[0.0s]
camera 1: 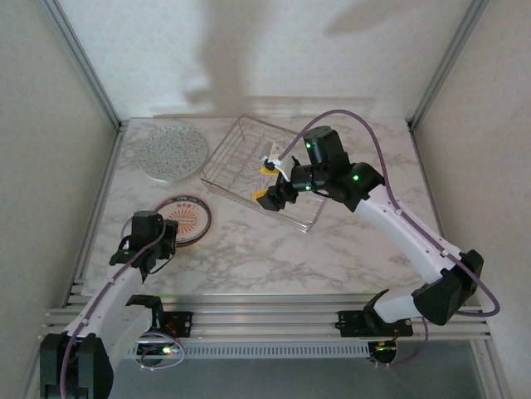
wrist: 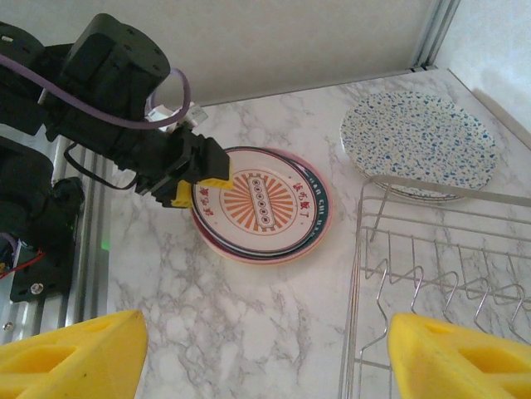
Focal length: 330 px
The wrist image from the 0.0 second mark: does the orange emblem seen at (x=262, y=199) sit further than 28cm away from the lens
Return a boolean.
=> True
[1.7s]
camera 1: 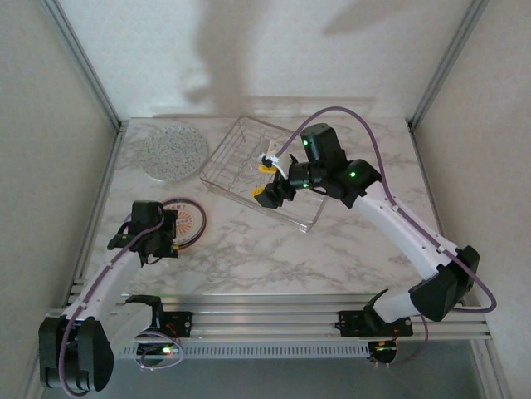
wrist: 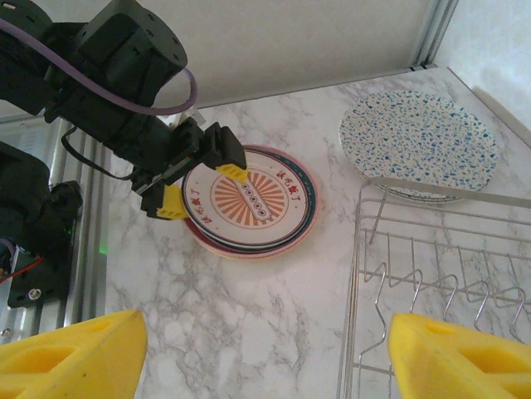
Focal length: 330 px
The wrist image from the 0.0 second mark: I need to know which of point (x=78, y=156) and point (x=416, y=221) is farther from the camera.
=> point (x=78, y=156)
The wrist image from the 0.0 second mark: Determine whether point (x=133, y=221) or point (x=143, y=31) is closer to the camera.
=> point (x=133, y=221)
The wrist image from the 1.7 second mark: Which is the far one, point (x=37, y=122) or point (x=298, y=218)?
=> point (x=37, y=122)
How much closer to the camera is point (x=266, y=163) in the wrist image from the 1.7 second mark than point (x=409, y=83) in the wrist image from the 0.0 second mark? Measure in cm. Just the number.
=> 16.5
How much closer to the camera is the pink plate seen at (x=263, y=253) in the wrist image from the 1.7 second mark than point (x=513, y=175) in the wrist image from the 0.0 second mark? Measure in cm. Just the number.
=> 10.6
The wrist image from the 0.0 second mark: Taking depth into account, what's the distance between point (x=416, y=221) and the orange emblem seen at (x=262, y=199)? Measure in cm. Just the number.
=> 22.6
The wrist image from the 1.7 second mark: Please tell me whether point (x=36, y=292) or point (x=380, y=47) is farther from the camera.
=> point (x=380, y=47)
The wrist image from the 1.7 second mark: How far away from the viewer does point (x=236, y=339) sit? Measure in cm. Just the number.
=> 38.3
